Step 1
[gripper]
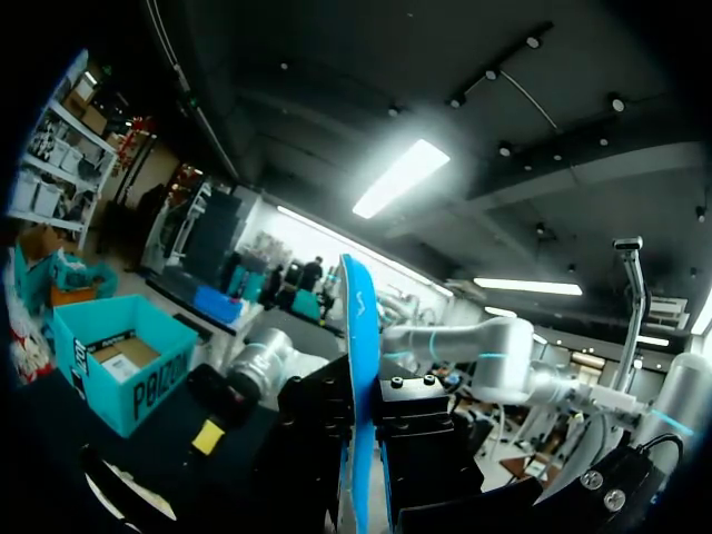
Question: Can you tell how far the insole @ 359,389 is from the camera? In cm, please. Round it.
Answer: roughly 8 centimeters

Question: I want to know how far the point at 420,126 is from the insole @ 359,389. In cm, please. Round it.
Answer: roughly 268 centimeters

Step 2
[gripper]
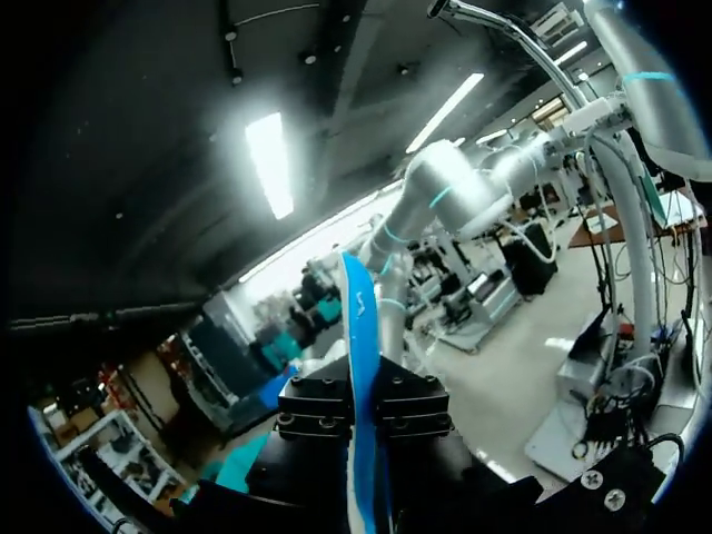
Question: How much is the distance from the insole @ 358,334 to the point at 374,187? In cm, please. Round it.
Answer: roughly 497 centimeters

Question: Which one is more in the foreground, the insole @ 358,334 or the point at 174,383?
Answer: the insole @ 358,334

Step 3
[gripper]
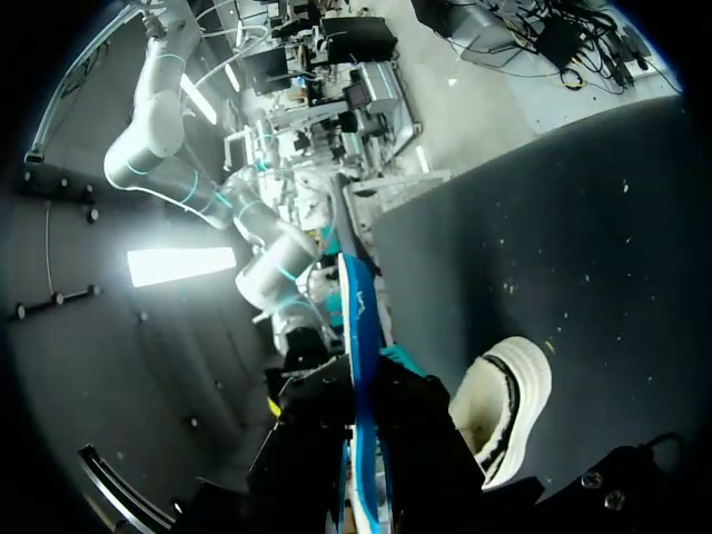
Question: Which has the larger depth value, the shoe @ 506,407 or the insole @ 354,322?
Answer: the shoe

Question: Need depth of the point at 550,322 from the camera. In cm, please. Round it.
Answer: roughly 14 centimeters

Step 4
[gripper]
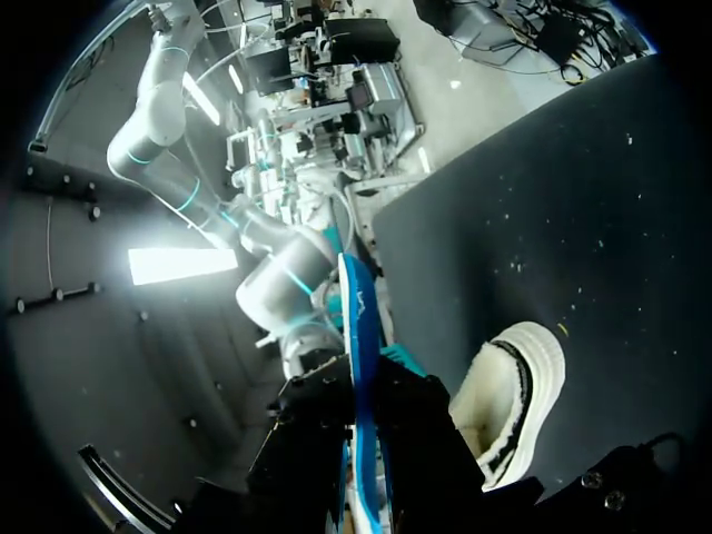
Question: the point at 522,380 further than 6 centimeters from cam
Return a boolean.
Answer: true

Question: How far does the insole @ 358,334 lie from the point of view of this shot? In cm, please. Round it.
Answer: roughly 9 centimeters

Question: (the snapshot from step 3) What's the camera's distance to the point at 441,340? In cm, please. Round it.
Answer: roughly 39 centimeters

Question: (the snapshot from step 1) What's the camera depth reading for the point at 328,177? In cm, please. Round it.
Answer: roughly 381 centimeters

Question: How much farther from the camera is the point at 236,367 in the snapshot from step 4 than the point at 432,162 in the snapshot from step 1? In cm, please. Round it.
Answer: 178 centimeters

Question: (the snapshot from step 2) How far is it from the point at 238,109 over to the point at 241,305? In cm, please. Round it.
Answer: roughly 403 centimeters

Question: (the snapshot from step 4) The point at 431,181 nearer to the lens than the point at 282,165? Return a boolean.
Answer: true

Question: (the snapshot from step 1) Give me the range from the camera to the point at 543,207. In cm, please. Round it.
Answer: roughly 222 centimeters

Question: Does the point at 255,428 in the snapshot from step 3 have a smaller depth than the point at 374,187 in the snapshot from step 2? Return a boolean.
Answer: true

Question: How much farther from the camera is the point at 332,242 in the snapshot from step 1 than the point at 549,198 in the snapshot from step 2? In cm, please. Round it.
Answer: 181 centimeters

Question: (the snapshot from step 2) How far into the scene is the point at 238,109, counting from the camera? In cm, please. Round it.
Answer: roughly 169 centimeters

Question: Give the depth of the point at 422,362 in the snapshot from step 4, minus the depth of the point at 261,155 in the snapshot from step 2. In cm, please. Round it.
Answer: -117 centimeters

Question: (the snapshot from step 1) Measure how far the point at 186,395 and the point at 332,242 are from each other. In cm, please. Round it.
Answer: roughly 444 centimeters

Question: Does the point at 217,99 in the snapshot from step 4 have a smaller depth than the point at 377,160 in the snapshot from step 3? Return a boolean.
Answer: false

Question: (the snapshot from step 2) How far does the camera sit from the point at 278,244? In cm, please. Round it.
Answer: roughly 459 centimeters

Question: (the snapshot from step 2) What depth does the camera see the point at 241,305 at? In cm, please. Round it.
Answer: roughly 464 centimeters

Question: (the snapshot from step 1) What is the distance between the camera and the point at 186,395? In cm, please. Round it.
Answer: roughly 47 centimeters

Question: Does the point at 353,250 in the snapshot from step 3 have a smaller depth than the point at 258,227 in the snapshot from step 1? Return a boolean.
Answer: true

